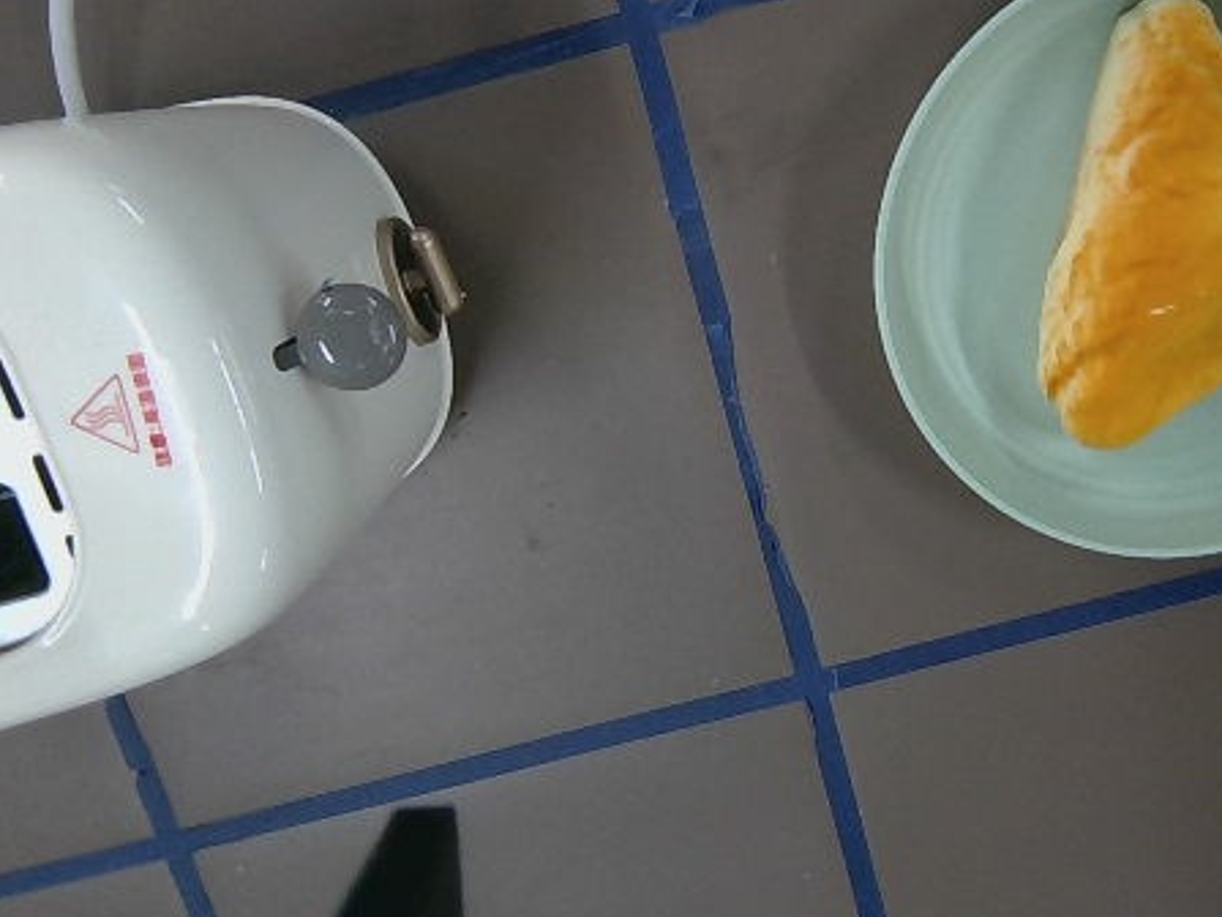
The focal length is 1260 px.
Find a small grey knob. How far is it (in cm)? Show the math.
Position in the image: (350, 339)
Edge pixels: (297, 317), (402, 355)
Span in pixels = sqrt((402 - 297)**2 + (355 - 317)**2) = 112 px
Actual span ~ 2.5 cm
Distance = focal length * actual span / span in pixels = 1260 * 2.5 / 112 = 28.1 cm
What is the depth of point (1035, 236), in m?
0.416
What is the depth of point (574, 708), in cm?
45.7
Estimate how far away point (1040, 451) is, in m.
0.431
